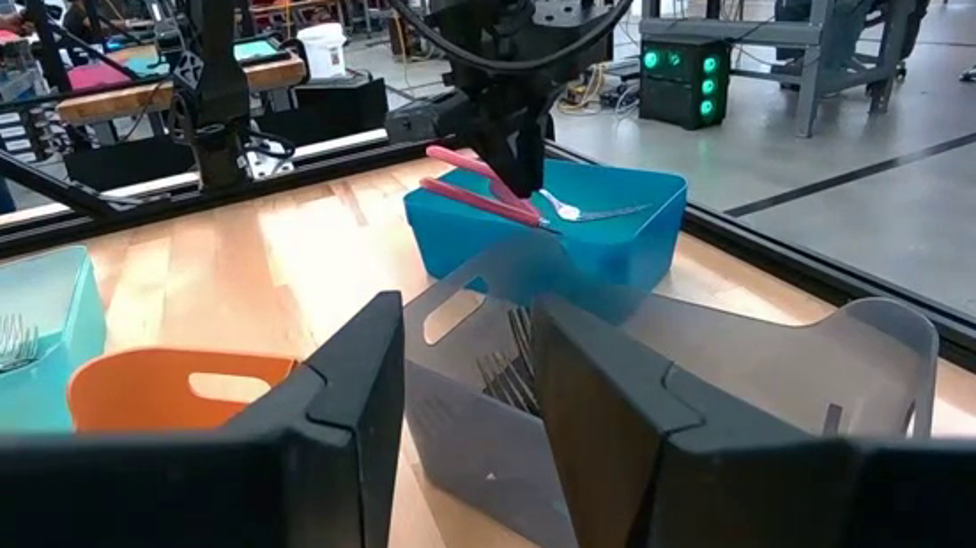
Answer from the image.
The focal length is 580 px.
Euclidean distance to the grey bin seen at 838,375 from fingertips: 0.231 m.
side shift to align with the orange bin seen at 131,395: Left by 0.152 m.
the orange bin seen at 131,395 ahead of fingertips along the approach axis: 0.146 m.
